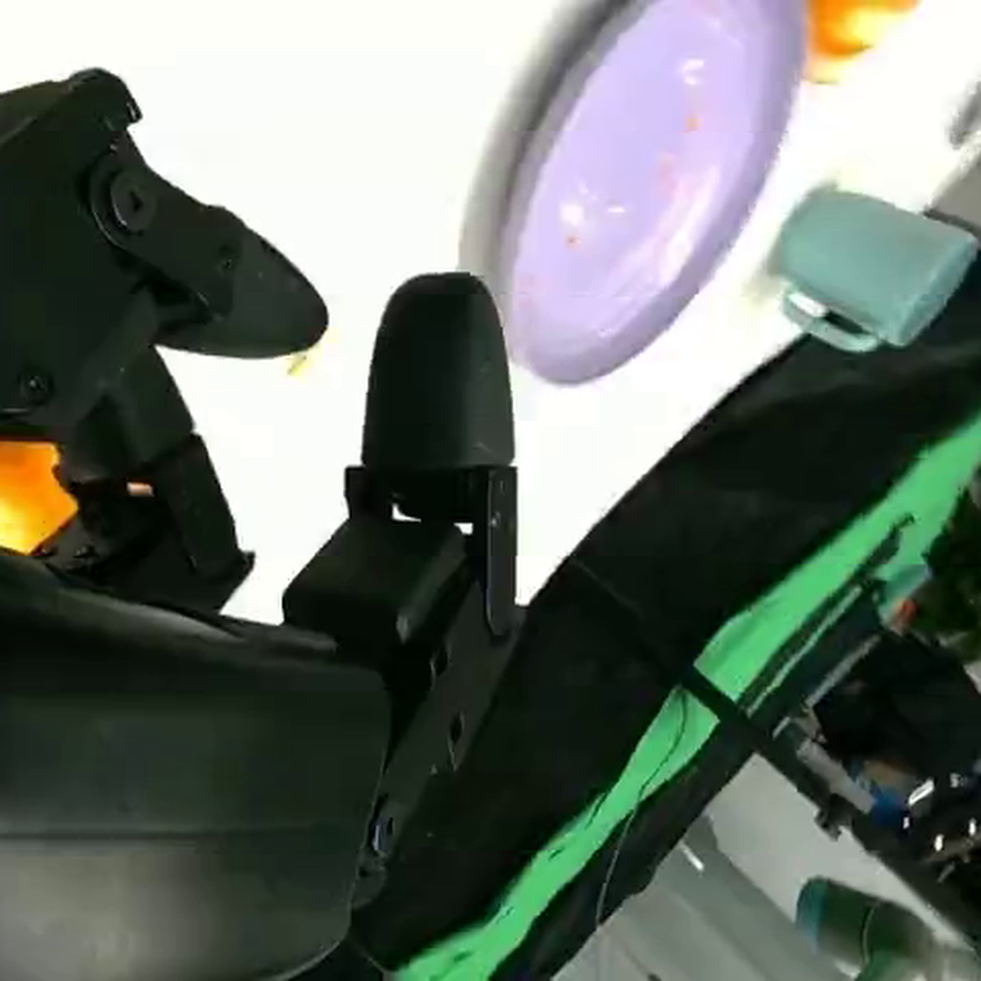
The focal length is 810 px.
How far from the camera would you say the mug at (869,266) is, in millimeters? Roughly 504 millimeters
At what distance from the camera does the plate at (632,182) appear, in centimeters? Roughly 37.7 centimeters
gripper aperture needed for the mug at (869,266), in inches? Roughly 4.7 inches
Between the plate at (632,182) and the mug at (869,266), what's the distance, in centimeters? Roughly 22.6 centimeters
